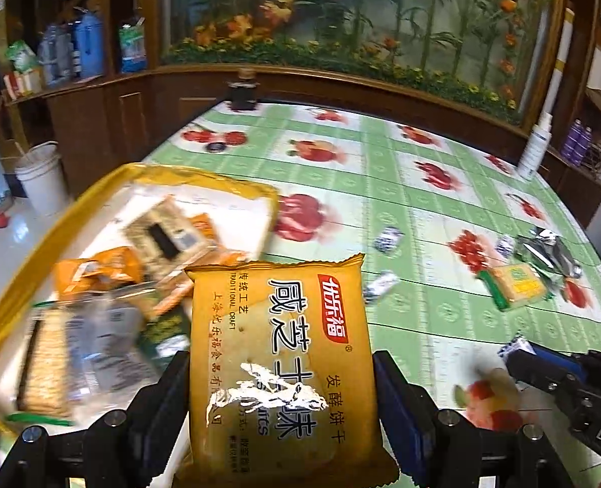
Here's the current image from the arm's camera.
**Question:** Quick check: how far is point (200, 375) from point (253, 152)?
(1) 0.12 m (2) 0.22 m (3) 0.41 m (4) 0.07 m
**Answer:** 3

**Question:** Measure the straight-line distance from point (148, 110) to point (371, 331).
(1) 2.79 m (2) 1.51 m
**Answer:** 2

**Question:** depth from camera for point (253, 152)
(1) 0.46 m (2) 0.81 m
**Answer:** 1

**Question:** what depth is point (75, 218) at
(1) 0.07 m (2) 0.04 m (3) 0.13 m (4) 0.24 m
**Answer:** 4

